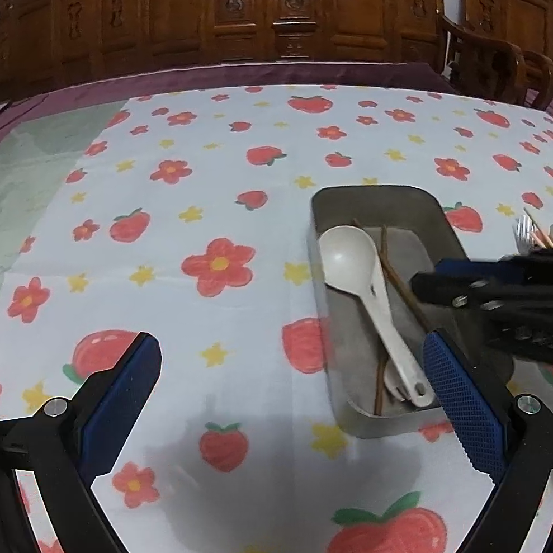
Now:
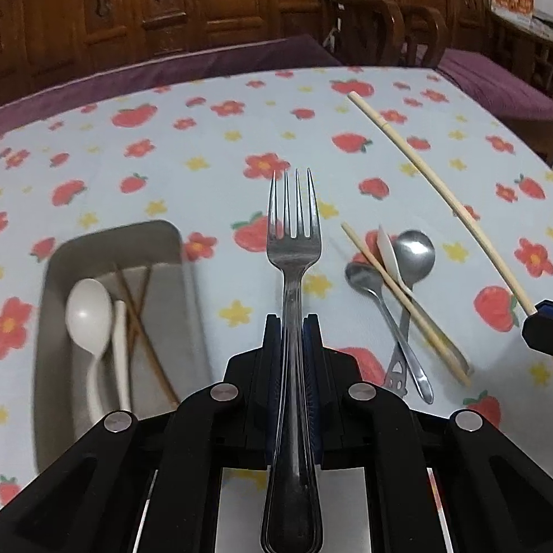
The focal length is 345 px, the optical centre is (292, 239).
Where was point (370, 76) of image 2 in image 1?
[502, 110]
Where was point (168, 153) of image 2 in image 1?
[363, 141]
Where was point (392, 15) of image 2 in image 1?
[516, 58]
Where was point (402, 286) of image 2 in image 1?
out of view
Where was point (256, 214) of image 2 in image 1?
[457, 203]
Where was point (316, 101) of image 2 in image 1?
[470, 124]
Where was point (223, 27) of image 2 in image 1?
[349, 42]
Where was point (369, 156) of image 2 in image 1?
[523, 175]
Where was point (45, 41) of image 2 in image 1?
[169, 23]
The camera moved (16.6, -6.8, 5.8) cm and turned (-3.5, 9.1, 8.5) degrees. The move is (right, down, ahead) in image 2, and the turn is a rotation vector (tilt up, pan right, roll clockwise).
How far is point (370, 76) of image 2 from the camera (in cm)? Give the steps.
Match in image 1: (502, 110)
Lens distortion: too large to triangulate
Depth by eye ≈ 62.1 cm
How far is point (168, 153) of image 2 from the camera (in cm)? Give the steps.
Match in image 1: (363, 141)
Lens distortion: too large to triangulate
Depth by eye ≈ 42.6 cm
